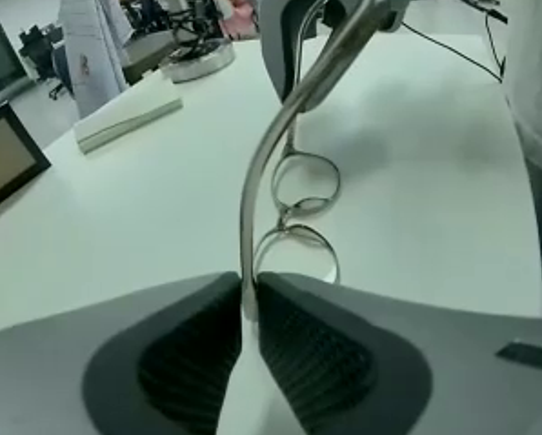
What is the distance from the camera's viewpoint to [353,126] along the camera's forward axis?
0.830ft

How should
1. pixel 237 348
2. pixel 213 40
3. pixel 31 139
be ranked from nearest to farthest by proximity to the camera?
pixel 237 348 → pixel 31 139 → pixel 213 40

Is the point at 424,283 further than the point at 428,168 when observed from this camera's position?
No

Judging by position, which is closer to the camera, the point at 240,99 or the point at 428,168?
the point at 428,168

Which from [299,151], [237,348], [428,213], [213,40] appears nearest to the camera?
[237,348]

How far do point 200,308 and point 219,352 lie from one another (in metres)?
0.023

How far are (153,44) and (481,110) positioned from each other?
1.537 m

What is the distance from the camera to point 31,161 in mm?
302

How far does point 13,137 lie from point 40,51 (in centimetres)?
493.3

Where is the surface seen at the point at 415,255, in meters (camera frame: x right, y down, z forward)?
(0.087, 0.026, 0.164)

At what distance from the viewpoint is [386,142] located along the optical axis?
0.755 ft

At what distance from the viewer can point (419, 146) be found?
219mm

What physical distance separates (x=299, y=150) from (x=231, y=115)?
115 mm

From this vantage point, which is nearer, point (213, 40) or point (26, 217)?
point (26, 217)

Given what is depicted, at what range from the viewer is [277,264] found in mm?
180

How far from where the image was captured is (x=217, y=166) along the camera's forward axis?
25.5 cm

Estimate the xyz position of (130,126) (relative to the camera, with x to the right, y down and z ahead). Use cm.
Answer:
(-19.8, -11.9, 33.7)

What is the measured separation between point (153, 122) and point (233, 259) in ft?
0.846

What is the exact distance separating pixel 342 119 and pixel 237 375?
0.235 metres

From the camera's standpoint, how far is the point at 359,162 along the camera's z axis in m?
0.222

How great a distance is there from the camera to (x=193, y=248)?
0.201 meters

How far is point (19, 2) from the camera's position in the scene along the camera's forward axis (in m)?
2.632

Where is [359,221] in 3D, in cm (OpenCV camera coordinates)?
(6.0, 0.4, 18.8)
